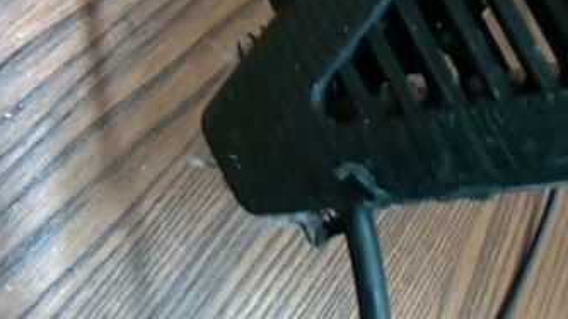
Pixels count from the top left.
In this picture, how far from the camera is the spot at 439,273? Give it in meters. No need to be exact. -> 0.21 meters
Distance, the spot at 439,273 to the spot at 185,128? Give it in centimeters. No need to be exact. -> 11 centimeters
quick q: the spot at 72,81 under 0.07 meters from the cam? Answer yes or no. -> no
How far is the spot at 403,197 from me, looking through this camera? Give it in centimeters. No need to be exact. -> 6 centimeters
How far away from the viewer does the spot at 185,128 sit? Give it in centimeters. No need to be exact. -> 16 centimeters
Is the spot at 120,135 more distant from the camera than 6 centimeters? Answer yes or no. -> yes
